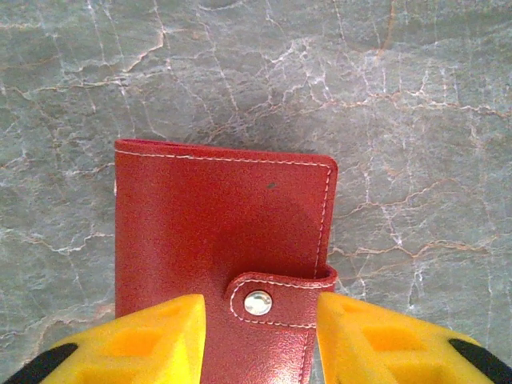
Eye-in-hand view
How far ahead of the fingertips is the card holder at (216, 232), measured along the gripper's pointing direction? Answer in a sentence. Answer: Counting only the direction the gripper points, the card holder at (216, 232) is ahead of the jaw tips by 2 cm.
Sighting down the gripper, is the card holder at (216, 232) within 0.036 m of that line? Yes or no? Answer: Yes
